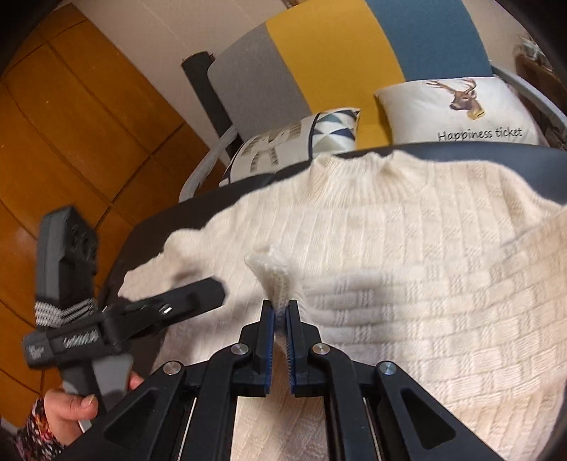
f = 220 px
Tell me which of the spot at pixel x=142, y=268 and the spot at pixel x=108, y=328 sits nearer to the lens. spot at pixel x=108, y=328
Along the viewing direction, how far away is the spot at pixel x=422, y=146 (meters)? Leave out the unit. 0.228
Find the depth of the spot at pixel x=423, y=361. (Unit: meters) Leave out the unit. 0.108
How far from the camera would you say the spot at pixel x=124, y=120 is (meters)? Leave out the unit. 0.864
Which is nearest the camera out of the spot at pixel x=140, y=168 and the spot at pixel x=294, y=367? spot at pixel x=294, y=367
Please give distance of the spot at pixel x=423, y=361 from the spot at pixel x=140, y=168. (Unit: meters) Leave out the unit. 1.349
